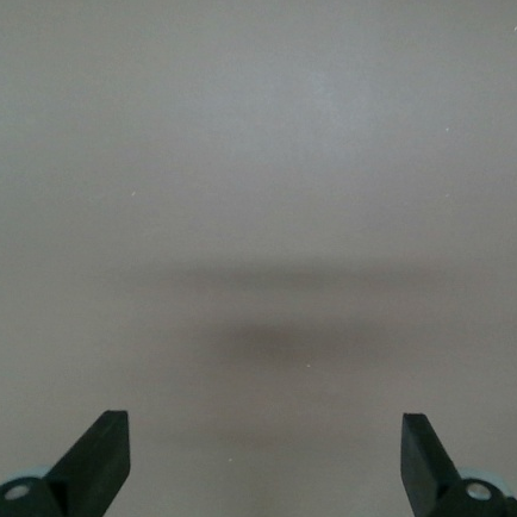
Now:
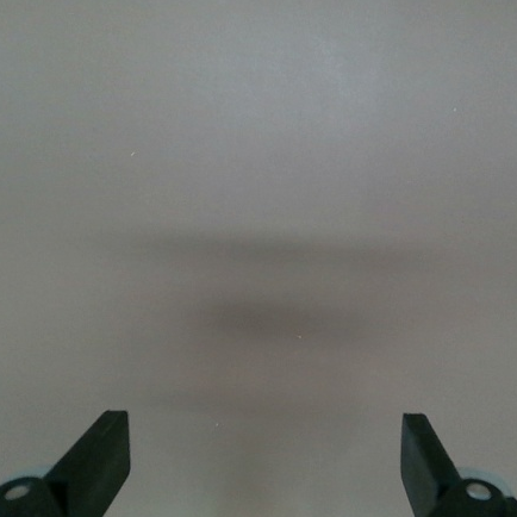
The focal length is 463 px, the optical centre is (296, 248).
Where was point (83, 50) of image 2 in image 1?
[81, 96]
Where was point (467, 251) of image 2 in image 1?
[471, 269]
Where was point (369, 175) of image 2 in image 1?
[367, 199]
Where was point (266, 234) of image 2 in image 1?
[267, 263]
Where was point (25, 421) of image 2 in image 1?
[39, 463]
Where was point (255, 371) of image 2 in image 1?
[265, 401]
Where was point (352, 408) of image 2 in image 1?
[365, 434]
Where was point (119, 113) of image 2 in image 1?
[118, 154]
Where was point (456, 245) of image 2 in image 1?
[459, 264]
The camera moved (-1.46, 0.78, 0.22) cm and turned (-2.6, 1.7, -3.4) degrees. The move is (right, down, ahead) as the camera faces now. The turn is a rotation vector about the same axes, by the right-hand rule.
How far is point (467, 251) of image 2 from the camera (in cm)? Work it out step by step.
Match in image 1: (471, 269)
Lens distortion: small
Without the rotation = (471, 269) rotated by (2.6, -1.7, 3.4) degrees = (454, 258)
Shift in x = 454 − 467 = -13 px
Pixels from centre = 454 − 296 = 158 px
Depth = (focal length × move right − pixels from centre × move ahead) ÷ shift = (463 × (-1.46) − 158 × 0.22) ÷ (-13) = (-675.98 − 34.76) ÷ (-13) = -710.74 ÷ (-13) = 54.7 cm
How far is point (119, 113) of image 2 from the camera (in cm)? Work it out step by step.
Match in image 1: (118, 154)
Lens distortion: small
Without the rotation = (118, 154) rotated by (2.6, -1.7, 3.4) degrees = (107, 120)
Shift in x = 107 − 119 = -12 px
Pixels from centre = 107 − 296 = -189 px
Depth = (focal length × move right − pixels from centre × move ahead) ÷ shift = (463 × (-1.46) − (-189) × 0.22) ÷ (-12) = (-675.98 − (-41.58)) ÷ (-12) = -634.4 ÷ (-12) = 52.9 cm
